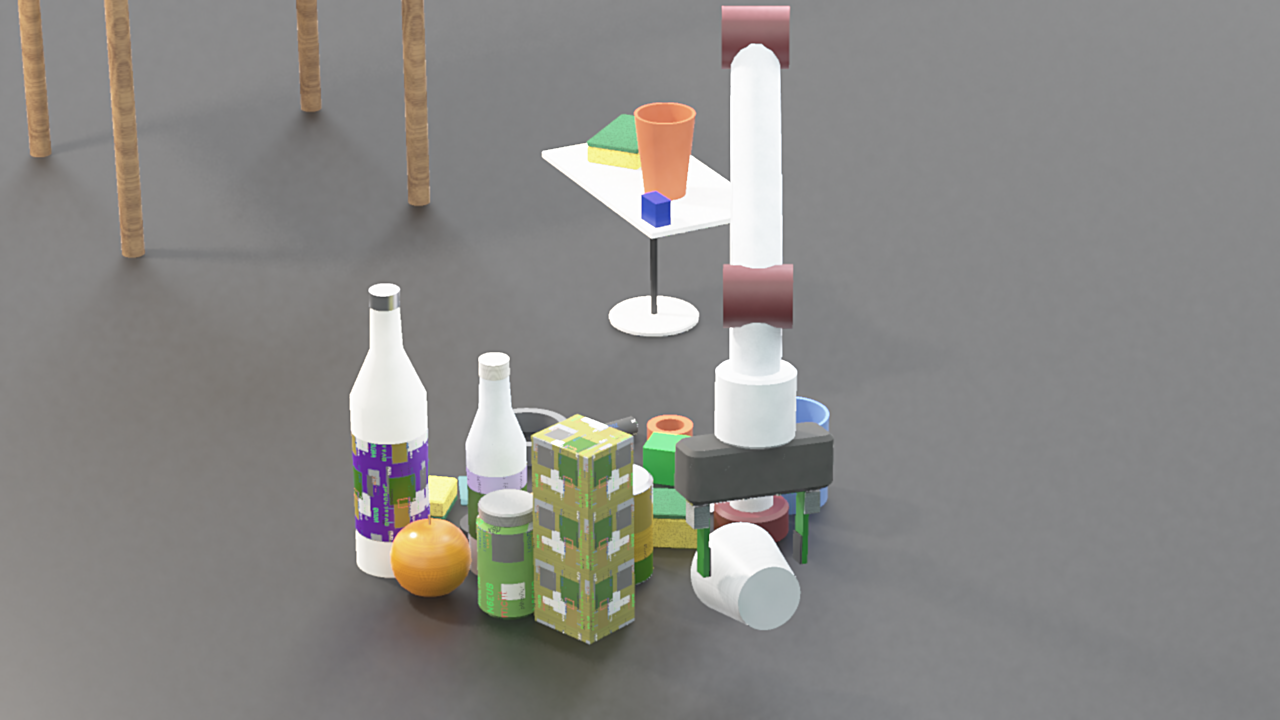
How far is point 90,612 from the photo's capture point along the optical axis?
11.794 feet

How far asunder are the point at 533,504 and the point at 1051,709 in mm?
539

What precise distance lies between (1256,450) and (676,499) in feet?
2.17

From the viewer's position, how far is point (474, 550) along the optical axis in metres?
3.65

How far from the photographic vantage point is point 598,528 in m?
3.49

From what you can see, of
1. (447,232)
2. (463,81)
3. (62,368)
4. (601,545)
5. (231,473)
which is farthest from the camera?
(463,81)

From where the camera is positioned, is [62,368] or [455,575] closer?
[455,575]

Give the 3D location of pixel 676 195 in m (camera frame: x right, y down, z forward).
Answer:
(0.042, -0.187, 4.112)

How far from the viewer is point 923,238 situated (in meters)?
4.47

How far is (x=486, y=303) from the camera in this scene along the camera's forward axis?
4.29 m

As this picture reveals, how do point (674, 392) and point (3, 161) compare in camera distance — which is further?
point (3, 161)

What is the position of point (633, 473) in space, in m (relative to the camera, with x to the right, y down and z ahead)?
(-0.006, 0.110, 3.505)

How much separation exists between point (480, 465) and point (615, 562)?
18.4 centimetres

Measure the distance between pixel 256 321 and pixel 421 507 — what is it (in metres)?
0.67

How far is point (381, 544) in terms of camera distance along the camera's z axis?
3645mm

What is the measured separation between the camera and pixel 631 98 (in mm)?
4929

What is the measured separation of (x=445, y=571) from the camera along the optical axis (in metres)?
3.58

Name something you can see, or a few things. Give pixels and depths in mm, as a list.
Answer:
- bottle [387, 438]: 3594 mm
